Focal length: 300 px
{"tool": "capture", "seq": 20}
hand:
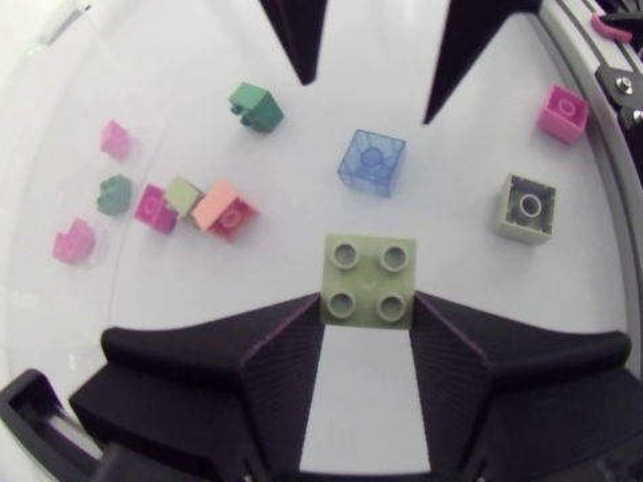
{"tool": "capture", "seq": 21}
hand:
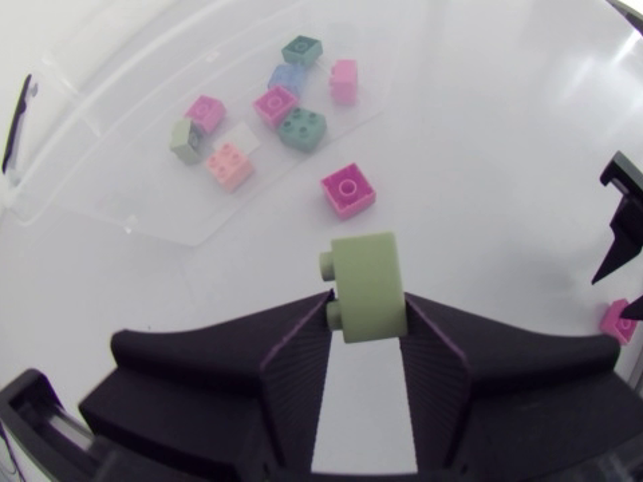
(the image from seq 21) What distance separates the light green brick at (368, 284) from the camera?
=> It's 3.6 inches away.
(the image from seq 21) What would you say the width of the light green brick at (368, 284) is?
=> Somewhere near 0.8 inches.
